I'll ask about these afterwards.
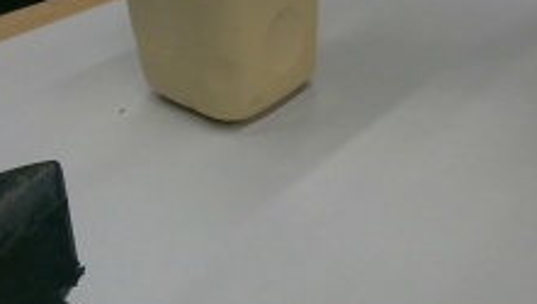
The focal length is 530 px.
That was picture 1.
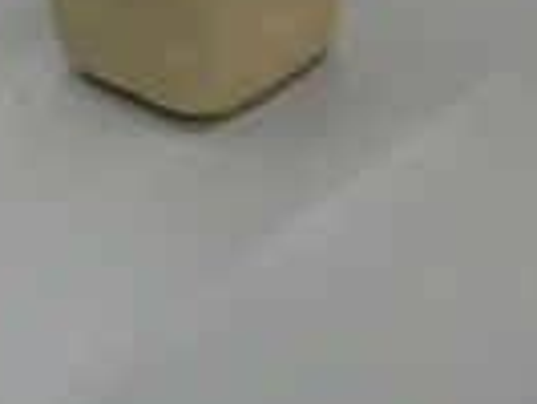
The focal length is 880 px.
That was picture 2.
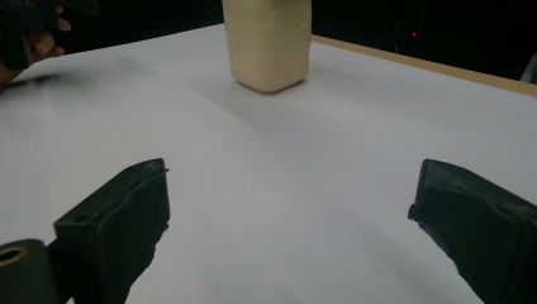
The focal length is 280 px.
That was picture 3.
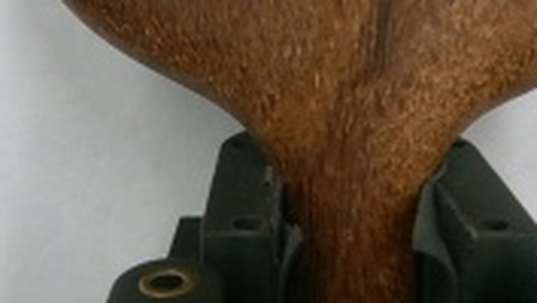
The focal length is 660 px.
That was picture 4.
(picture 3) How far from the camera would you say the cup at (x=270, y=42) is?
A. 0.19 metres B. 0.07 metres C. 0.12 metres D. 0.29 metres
D

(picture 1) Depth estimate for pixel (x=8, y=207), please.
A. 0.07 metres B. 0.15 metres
A

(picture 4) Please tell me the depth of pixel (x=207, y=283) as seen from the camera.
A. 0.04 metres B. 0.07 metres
B

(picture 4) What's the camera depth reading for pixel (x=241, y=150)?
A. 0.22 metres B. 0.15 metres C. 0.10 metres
C

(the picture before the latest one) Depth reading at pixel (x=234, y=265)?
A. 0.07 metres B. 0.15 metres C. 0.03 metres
B

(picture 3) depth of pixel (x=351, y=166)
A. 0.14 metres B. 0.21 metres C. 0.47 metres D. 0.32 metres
B

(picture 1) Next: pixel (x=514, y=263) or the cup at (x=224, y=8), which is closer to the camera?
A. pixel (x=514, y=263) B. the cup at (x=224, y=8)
A

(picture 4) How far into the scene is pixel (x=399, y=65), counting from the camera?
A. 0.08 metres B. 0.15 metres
A

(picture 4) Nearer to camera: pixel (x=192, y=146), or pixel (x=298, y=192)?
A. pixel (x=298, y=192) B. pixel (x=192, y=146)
A

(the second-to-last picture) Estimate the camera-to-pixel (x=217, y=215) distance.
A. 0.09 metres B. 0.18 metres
B

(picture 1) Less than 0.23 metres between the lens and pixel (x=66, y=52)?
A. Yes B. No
B

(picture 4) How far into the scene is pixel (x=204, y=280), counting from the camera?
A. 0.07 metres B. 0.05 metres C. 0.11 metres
A

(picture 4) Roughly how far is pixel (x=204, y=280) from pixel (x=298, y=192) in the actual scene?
0.02 metres.

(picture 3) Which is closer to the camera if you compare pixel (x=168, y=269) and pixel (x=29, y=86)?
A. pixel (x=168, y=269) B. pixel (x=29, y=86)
A

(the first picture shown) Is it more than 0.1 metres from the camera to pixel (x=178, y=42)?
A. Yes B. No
A

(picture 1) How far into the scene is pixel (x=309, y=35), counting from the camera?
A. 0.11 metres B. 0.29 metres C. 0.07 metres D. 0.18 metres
B

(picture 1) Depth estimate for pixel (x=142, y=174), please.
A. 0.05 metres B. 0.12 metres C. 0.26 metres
C

